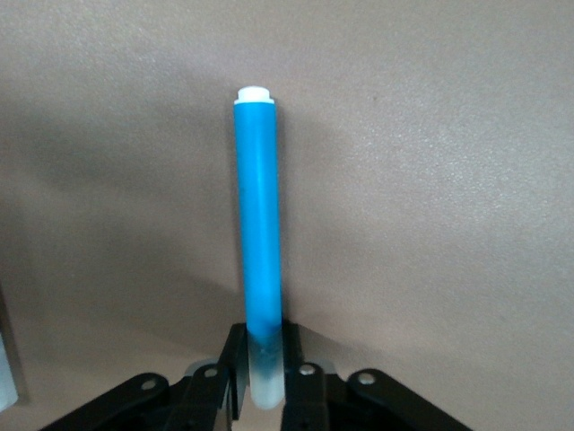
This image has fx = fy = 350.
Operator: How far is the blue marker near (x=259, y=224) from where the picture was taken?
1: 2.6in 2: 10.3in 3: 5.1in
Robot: 3
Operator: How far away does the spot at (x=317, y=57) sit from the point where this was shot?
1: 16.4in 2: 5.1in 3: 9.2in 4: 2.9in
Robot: 2
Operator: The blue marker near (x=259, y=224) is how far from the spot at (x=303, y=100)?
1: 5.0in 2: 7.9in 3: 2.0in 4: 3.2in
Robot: 3
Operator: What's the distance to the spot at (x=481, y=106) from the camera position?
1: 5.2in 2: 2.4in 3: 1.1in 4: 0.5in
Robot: 1
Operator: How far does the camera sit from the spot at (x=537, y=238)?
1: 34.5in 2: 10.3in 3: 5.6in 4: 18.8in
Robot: 3
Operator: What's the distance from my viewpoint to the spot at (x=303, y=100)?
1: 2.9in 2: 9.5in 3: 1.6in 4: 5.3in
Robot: 4
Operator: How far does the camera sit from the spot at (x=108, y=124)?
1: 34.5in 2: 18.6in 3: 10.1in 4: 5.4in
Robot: 4
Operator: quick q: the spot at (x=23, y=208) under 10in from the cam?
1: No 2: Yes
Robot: 2
